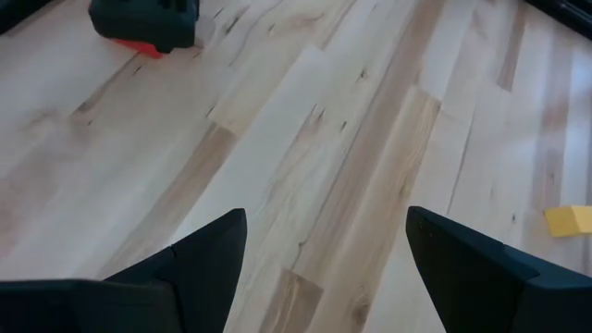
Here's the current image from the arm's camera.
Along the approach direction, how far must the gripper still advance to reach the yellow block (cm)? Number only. 18.4
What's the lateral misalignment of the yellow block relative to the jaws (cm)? right by 27.8
